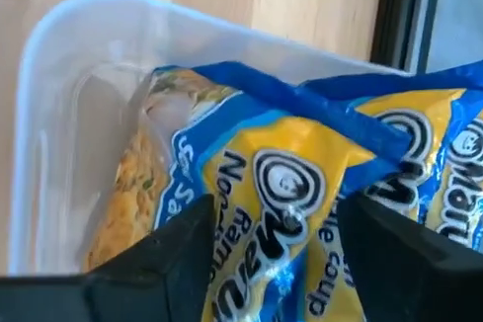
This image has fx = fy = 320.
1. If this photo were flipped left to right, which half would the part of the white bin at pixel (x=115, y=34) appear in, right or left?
Right
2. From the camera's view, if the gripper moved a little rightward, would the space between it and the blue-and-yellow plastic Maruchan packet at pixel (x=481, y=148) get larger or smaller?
Smaller
